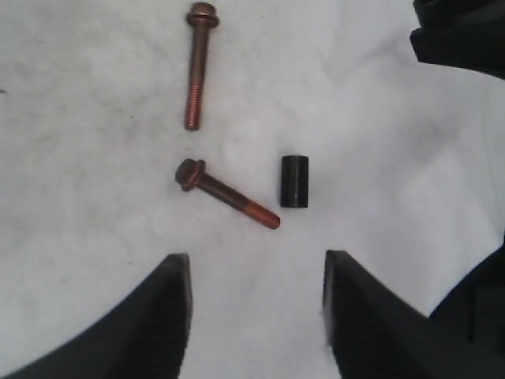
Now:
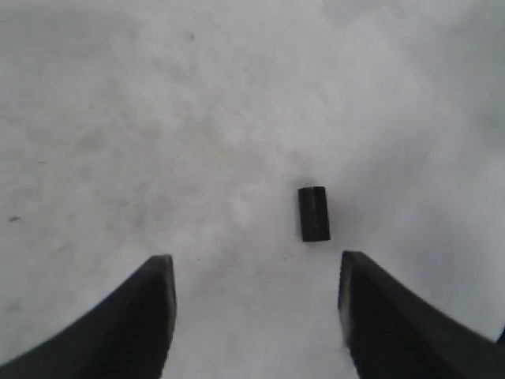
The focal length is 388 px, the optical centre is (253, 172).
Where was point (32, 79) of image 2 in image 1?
out of view
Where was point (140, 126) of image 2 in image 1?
[165, 52]
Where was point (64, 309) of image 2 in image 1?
[58, 205]
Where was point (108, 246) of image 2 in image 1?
[113, 156]
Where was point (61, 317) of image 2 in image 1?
[53, 212]
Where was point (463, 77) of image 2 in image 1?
[442, 98]
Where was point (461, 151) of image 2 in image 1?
[429, 159]
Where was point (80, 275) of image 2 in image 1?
[80, 177]
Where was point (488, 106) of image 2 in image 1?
[456, 129]
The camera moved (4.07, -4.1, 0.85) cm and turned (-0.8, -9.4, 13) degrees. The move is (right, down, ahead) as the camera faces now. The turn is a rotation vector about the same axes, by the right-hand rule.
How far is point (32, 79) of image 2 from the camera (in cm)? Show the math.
Same point in image 1: out of view, so can't triangulate
Estimated depth ≈ 23.7 cm
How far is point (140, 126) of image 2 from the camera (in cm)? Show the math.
Same point in image 1: (165, 52)
Lens distortion: small
Without the rotation = (165, 52) rotated by (0.8, 9.4, -13) degrees = (205, 65)
Parallax in x = 205 - 140 = 65 px
Pixels from centre = 205 - 253 = -48 px
Depth = (focal length × move right - pixels from centre × move ahead) / parallax = (388 × 4.07 - (-48) × 0.85) / 65 = (1579.16 - (-40.8)) / 65 = 1619.96 / 65 = 24.9 cm
